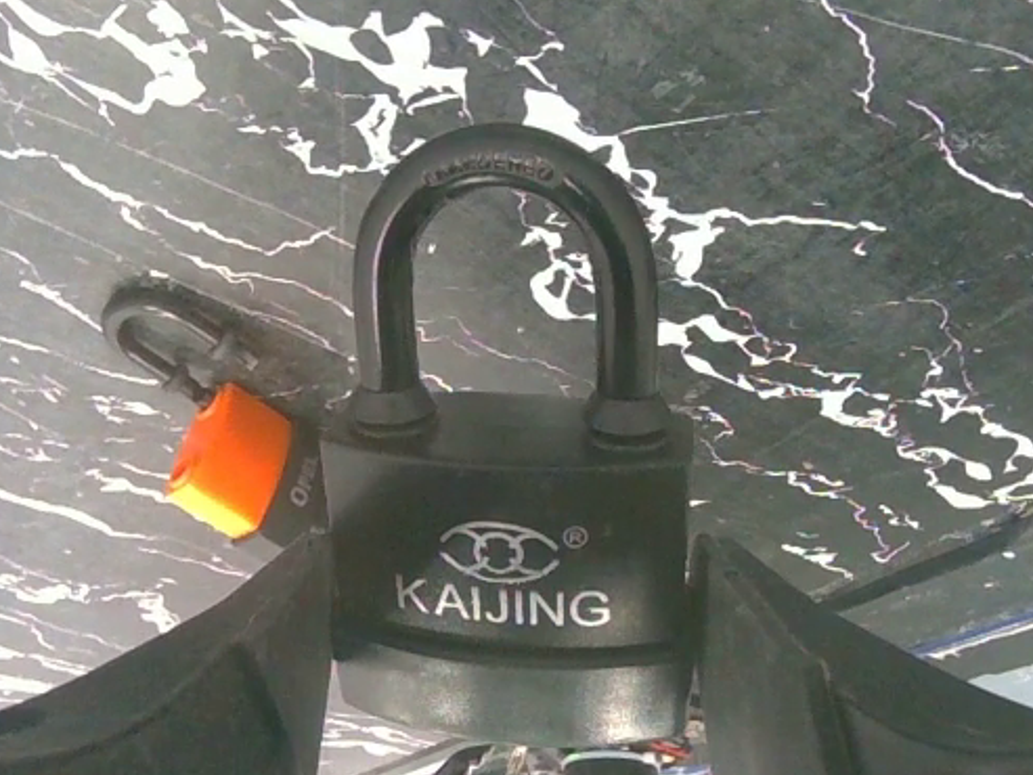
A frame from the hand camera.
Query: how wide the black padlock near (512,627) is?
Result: 5.3 cm
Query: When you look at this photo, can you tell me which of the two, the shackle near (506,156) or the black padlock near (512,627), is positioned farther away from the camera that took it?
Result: The black padlock
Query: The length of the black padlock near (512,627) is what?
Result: 8.7 cm
